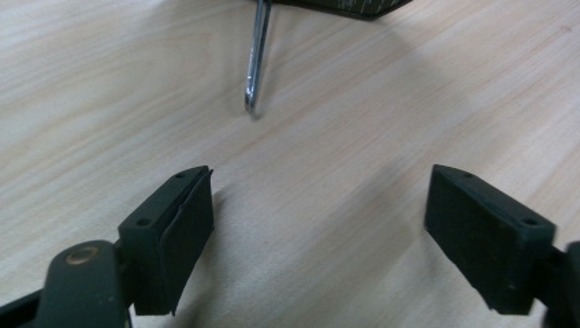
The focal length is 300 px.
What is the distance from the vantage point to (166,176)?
110 millimetres

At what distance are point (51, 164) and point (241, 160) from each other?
6.9 centimetres

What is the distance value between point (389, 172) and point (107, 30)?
141 millimetres

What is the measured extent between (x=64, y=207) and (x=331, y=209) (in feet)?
0.309

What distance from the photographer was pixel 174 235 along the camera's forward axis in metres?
0.067

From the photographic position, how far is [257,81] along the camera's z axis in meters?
0.131

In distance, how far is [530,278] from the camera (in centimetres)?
6.2

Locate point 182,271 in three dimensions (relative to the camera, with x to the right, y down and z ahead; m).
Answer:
(-0.026, 0.026, 0.071)

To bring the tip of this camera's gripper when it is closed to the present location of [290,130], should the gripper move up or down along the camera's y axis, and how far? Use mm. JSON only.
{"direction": "up", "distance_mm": 21}

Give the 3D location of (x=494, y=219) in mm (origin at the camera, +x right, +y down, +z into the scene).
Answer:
(46, 12, 66)

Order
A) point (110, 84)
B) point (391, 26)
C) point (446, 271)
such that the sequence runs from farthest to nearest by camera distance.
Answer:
point (391, 26), point (110, 84), point (446, 271)

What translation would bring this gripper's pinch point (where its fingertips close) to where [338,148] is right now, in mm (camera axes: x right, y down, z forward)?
(10, -14, 7)

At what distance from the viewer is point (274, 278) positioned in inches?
3.88

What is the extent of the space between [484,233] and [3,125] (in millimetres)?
165

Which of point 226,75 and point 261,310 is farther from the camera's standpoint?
point 226,75

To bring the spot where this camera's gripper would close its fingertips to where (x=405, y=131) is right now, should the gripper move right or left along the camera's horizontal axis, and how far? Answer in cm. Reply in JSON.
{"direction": "right", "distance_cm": 4.0}

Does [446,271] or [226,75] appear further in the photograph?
[226,75]

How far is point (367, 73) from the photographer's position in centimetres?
13.8

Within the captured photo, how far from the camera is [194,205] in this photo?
7.8 cm

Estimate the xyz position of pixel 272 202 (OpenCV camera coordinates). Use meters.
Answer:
(-0.006, 0.014, 0.109)

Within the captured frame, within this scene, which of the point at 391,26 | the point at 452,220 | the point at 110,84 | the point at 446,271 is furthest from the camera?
the point at 391,26

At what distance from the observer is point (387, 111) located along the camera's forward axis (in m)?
0.130

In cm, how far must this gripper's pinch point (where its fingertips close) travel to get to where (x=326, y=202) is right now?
0.8

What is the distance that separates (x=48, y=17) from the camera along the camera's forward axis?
0.449 ft

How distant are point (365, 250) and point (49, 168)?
4.65 inches

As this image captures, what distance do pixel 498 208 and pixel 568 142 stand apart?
0.333ft

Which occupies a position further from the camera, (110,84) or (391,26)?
(391,26)
